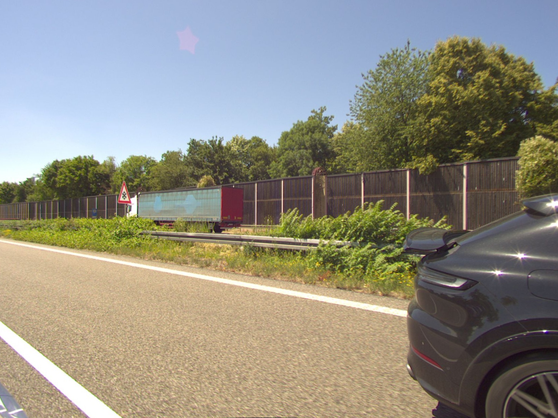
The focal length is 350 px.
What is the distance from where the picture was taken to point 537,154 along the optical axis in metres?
21.8

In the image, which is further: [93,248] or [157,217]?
[157,217]

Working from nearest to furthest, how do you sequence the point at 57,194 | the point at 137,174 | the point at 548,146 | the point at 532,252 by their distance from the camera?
1. the point at 532,252
2. the point at 548,146
3. the point at 137,174
4. the point at 57,194

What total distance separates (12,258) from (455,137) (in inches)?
1071

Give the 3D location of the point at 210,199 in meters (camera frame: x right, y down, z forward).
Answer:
(-6.01, -0.77, 29.91)

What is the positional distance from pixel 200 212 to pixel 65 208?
189 ft

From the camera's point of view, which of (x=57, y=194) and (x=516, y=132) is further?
(x=57, y=194)

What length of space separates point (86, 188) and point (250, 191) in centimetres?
5475

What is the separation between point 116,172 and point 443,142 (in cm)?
5237

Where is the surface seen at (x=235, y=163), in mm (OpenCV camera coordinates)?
(-6257, -6372, 49554)

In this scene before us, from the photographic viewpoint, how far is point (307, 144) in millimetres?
52904

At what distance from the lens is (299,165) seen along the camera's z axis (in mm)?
53079

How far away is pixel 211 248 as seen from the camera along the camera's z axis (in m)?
11.7

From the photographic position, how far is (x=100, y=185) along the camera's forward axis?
68.1 metres

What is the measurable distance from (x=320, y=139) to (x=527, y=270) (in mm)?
52444

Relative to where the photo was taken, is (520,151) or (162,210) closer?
(520,151)

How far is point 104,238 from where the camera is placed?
14.4 meters

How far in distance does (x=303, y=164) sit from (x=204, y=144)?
1516 centimetres

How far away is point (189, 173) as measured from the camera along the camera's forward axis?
47081mm

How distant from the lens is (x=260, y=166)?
6452 centimetres

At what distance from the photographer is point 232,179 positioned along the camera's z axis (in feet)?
149

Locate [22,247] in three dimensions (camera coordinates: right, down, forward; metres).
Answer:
(-12.05, 1.78, 15.79)

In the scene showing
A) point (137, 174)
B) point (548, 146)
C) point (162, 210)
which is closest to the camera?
point (548, 146)
